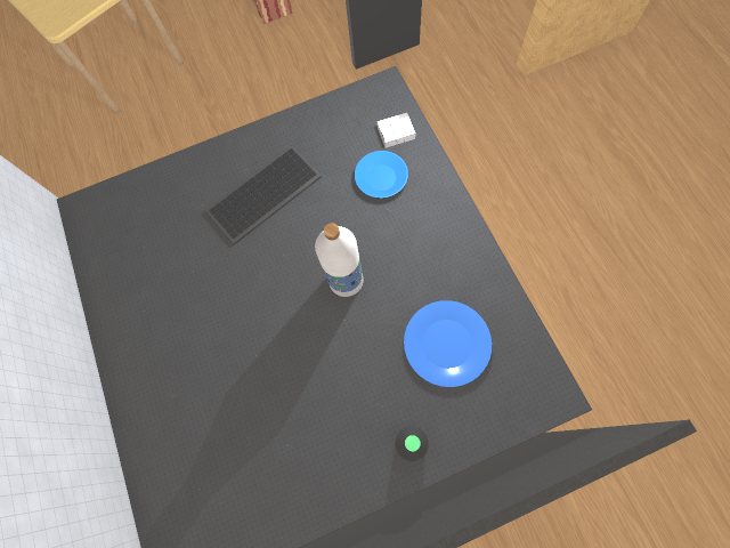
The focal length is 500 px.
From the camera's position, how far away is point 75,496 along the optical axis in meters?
0.951

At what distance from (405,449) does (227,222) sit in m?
0.736

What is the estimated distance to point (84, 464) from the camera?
1.019 metres

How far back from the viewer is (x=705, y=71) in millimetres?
2220

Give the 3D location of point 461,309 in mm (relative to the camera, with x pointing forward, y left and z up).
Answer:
(1207, -234, -87)

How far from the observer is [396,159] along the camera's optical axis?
53.05 inches

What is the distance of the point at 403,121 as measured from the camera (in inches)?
54.08

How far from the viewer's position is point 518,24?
7.756 ft

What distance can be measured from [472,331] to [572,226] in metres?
1.058

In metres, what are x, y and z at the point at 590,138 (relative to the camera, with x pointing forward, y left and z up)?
(2.142, -0.969, 0.582)

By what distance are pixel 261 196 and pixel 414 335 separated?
54.9cm

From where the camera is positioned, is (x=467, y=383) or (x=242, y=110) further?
(x=242, y=110)

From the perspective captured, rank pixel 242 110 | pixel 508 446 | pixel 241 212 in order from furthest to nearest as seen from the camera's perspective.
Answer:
pixel 242 110, pixel 241 212, pixel 508 446

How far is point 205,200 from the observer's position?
1361mm

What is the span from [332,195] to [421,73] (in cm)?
124.7

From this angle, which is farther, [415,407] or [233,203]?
[233,203]

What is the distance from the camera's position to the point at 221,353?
122.0cm

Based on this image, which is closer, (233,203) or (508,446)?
(508,446)

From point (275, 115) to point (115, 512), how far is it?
106.9 centimetres

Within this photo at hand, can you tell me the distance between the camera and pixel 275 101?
2.299m

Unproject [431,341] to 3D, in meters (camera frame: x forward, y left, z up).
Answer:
(1.196, -0.160, -0.163)

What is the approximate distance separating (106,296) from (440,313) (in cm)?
85.6

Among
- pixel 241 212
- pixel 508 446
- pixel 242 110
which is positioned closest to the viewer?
pixel 508 446
